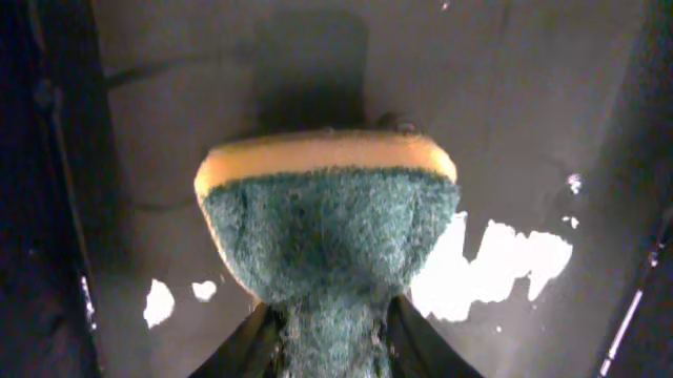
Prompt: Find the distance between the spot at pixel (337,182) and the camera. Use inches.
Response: 2.5 in

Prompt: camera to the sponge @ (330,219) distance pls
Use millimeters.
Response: 67 mm

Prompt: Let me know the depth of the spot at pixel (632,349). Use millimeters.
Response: 116 mm

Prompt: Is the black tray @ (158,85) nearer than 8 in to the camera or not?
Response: yes

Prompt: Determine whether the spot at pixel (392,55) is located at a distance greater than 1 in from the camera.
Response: yes

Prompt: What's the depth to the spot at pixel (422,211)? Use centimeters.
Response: 7.0 cm

